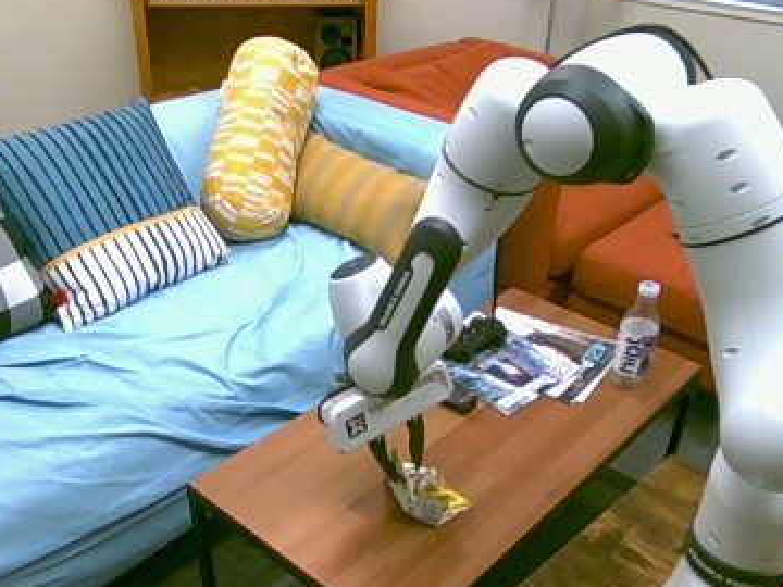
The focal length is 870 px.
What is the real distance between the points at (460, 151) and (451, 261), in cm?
11.4
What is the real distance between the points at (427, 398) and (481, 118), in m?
0.480
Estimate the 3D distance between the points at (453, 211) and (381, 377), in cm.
21.8
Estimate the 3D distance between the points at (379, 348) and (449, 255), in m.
0.150
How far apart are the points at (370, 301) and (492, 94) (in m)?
0.336
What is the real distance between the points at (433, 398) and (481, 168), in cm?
44.2
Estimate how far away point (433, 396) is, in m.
1.250
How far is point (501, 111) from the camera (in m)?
0.842
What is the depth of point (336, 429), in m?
1.185
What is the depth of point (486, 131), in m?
0.860
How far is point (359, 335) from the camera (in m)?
1.027
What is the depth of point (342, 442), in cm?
119.8
